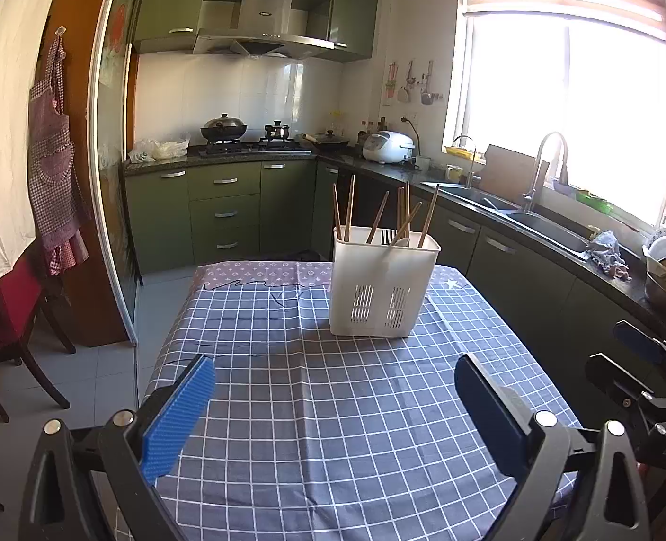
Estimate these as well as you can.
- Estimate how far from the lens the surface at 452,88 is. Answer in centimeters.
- Approx. 145.0 centimeters.
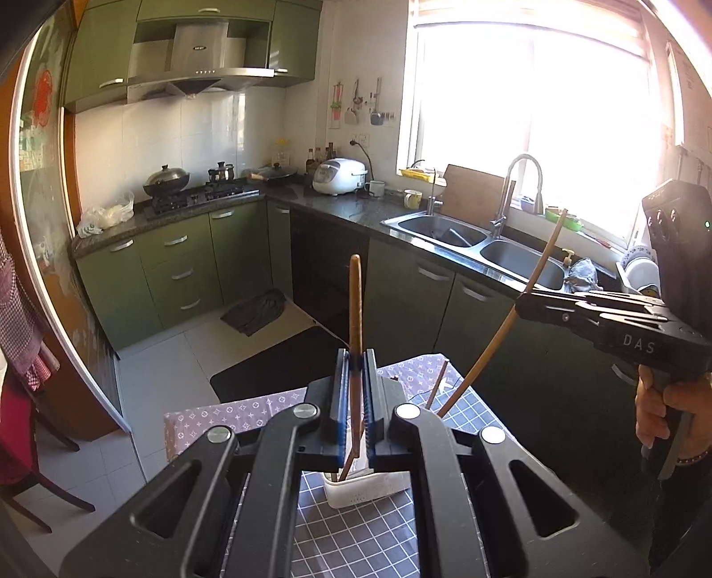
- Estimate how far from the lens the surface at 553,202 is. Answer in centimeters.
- Approx. 102.2 centimeters.
